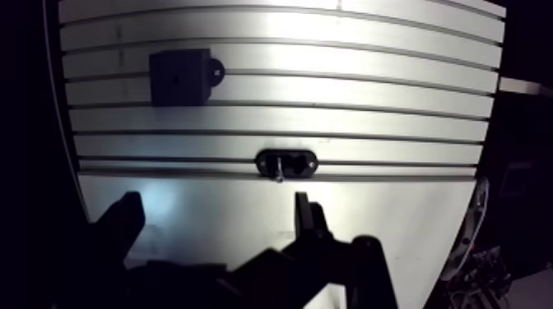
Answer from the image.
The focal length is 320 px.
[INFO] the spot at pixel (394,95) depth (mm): 488
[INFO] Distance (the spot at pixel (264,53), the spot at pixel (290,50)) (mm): 39
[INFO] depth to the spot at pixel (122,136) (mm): 506
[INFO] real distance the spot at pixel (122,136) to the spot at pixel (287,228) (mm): 346
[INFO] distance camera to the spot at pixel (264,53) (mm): 457
